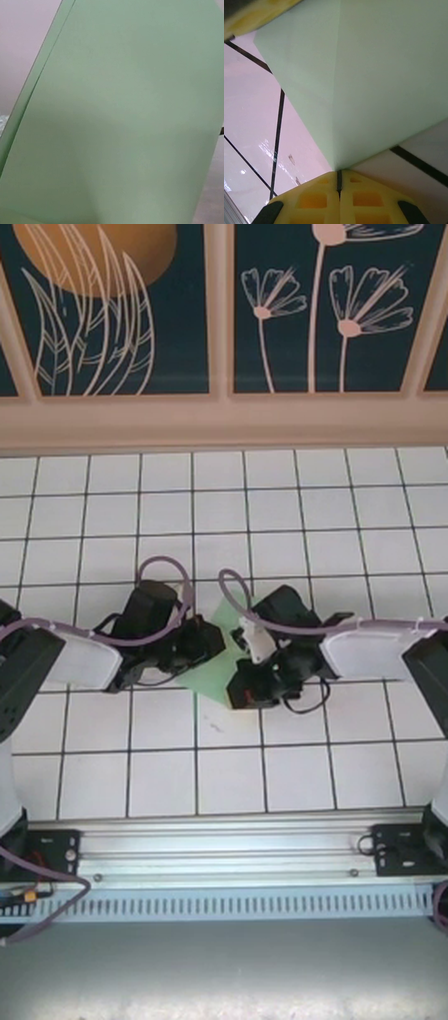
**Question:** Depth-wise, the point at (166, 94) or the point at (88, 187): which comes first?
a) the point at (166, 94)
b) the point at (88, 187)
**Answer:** b) the point at (88, 187)

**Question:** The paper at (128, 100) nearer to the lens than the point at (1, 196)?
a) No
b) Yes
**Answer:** a) No

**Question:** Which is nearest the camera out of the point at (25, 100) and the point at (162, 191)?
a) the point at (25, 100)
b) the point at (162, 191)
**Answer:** a) the point at (25, 100)

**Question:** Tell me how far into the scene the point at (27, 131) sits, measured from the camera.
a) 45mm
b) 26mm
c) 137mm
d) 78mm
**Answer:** d) 78mm

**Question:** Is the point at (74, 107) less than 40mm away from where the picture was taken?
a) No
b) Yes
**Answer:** a) No

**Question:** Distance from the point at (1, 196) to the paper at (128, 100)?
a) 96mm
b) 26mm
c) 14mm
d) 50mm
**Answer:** d) 50mm

